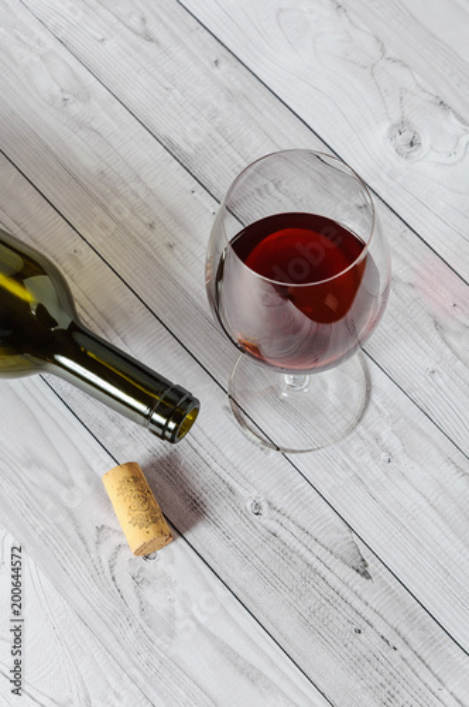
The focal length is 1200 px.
* **the bottle neck distance from viewpoint (cm):** 55.6
* **sensor-to-glass foot base distance (cm):** 63.4
* **distance between the cork at (x=136, y=509) and the spot at pixel (x=396, y=225) (cm):** 20.6
